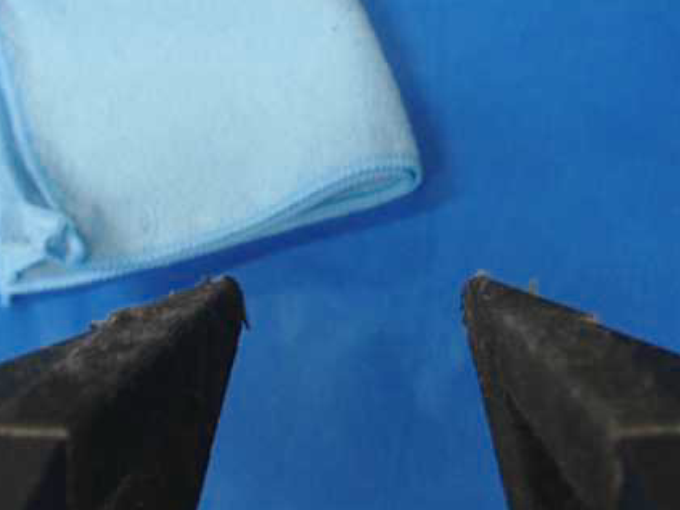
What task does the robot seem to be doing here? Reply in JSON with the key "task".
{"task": "picking up or folding a cloth"}
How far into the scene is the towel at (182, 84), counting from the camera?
0.370 metres
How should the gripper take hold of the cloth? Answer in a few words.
Pinch it gently by an edge.
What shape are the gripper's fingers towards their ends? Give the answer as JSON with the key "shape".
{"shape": "tapered"}
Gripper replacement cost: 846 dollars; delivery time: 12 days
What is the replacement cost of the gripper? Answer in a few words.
846 dollars
